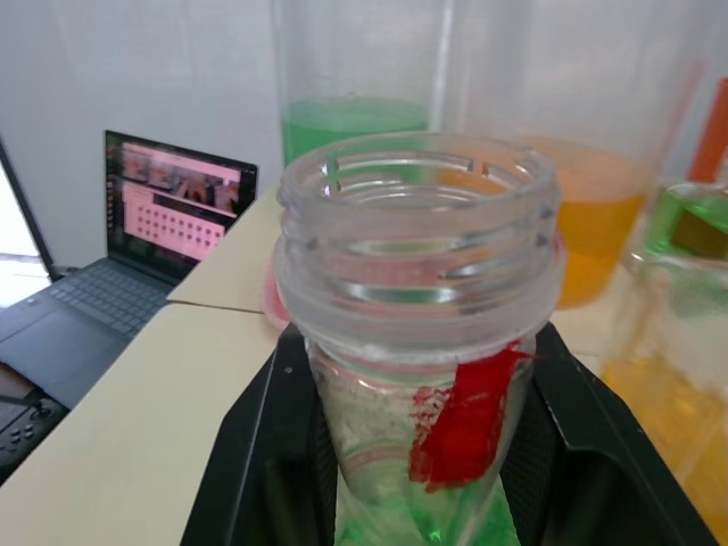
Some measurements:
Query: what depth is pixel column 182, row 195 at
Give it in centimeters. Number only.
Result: 76.3
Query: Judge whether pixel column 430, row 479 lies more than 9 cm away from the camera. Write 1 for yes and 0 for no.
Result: 0
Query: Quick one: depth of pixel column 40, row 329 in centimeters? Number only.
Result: 76.5
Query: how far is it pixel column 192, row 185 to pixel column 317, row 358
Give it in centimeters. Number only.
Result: 75.0
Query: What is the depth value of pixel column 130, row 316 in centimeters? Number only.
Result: 78.5
